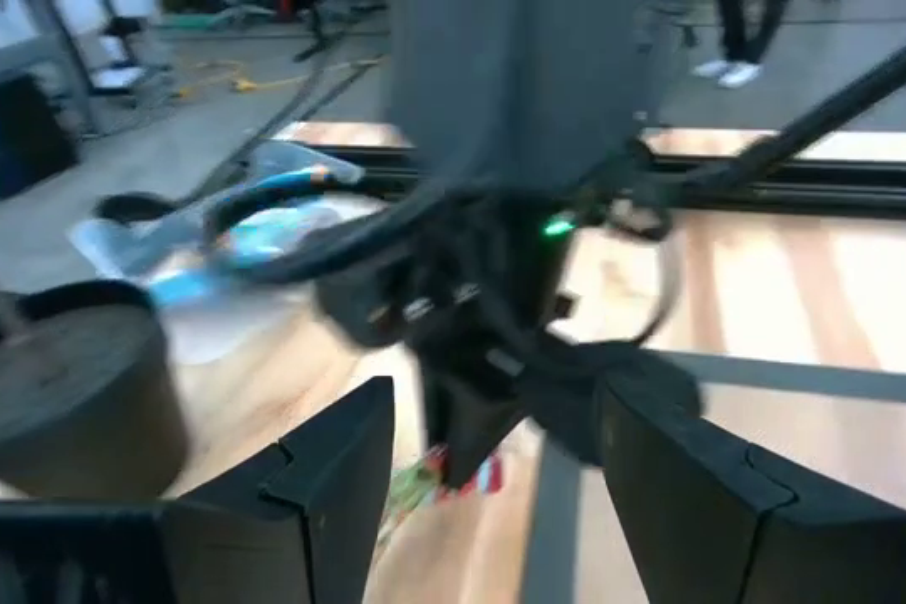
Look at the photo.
Query: How far is the bar @ 410,489 from the end of the gripper fingers?
Result: 17.0 cm
